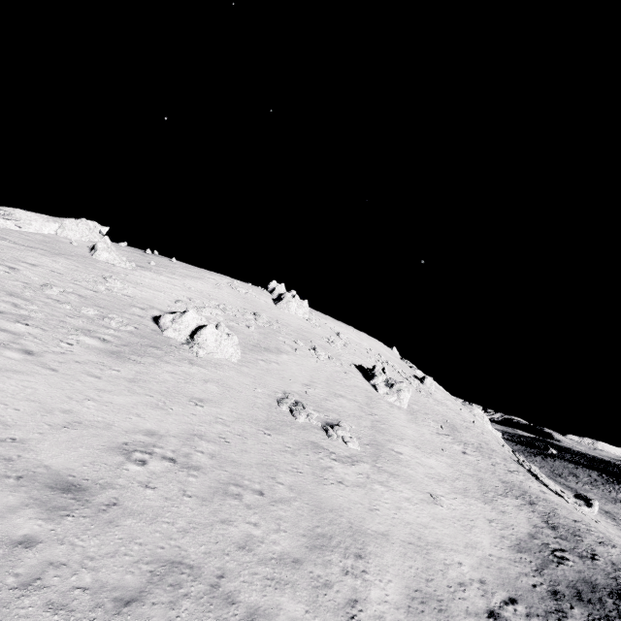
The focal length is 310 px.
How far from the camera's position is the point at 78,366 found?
16484 mm

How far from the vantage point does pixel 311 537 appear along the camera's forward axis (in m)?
12.8

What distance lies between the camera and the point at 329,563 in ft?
39.1

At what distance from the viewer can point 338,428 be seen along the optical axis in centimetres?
2322

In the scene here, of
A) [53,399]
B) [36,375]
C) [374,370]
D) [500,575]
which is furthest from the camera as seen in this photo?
[374,370]

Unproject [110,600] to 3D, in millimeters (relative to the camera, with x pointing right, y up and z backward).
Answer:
(-4941, -7142, -7656)

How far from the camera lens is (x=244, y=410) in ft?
65.9

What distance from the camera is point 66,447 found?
1134 cm

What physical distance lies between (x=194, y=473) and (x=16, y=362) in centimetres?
1015

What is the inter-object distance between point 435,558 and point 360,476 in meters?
5.36

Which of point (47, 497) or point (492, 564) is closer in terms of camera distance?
point (47, 497)

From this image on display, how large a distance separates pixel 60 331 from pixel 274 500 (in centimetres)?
1630

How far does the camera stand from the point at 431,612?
39.0ft

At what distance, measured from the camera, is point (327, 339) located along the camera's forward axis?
50.2 meters

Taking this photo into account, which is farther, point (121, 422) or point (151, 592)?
point (121, 422)

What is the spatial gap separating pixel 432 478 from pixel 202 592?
2029 centimetres

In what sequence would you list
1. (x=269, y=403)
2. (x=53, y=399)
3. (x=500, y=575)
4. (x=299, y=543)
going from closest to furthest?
(x=299, y=543) → (x=53, y=399) → (x=500, y=575) → (x=269, y=403)

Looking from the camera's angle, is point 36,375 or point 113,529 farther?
point 36,375

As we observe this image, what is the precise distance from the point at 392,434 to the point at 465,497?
7220 mm

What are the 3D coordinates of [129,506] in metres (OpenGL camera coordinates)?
(-6.00, -6.48, -10.30)

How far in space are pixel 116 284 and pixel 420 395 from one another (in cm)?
4675

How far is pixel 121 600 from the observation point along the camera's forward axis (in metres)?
7.77

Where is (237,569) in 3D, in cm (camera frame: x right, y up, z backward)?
(-235, -830, -996)
